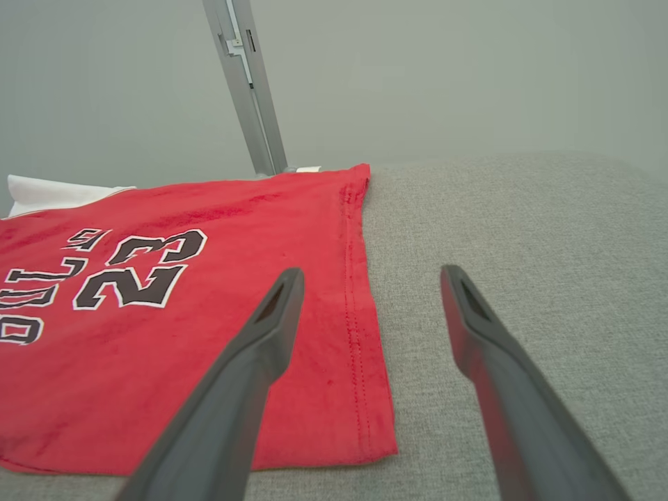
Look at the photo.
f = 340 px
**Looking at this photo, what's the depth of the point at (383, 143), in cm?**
72.0

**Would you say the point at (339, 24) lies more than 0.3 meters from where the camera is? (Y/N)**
Y.

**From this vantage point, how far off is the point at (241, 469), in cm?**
6.5

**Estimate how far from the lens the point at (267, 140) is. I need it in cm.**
73.2

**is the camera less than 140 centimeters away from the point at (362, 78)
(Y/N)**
Y.

